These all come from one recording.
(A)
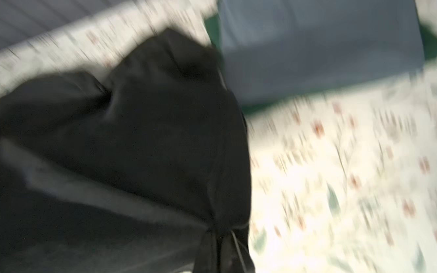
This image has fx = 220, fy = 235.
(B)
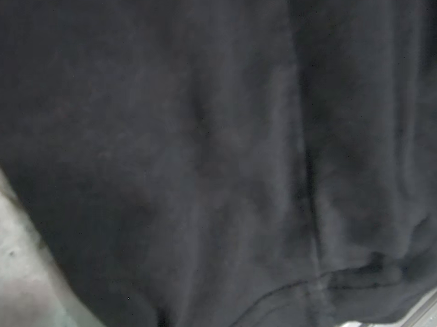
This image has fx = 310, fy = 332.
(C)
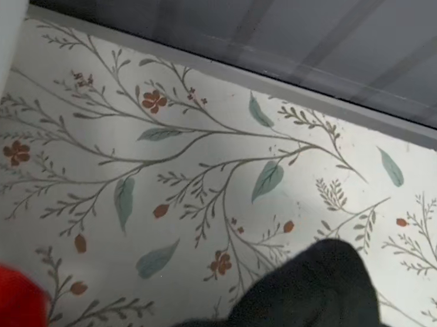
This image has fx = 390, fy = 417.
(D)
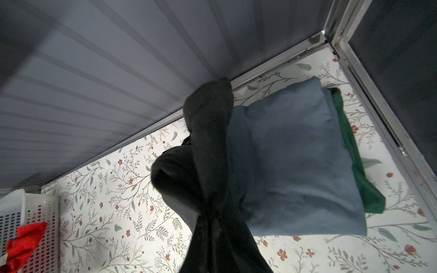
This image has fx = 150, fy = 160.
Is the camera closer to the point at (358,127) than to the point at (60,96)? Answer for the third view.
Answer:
no
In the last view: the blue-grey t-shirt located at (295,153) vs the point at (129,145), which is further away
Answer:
the point at (129,145)
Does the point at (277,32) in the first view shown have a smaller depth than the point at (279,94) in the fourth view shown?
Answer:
no
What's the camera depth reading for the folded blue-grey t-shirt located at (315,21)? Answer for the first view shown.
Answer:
approximately 301 millimetres
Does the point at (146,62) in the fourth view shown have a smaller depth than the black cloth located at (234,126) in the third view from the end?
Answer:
no
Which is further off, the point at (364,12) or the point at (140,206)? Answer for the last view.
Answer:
the point at (140,206)
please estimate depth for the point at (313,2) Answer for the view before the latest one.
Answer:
approximately 241 millimetres
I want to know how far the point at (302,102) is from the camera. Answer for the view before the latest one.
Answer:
approximately 308 millimetres
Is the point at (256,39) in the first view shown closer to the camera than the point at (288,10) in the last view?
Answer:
no
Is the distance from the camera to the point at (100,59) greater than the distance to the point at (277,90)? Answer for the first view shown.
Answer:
yes
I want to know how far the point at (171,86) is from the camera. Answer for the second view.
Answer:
approximately 73 millimetres
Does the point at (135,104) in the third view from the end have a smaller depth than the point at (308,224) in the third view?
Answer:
yes
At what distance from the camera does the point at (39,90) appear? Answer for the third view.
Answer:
approximately 248 millimetres
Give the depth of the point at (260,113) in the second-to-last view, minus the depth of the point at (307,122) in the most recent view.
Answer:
47 millimetres
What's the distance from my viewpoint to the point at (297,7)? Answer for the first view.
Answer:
approximately 310 millimetres
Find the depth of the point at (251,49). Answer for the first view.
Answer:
approximately 325 millimetres
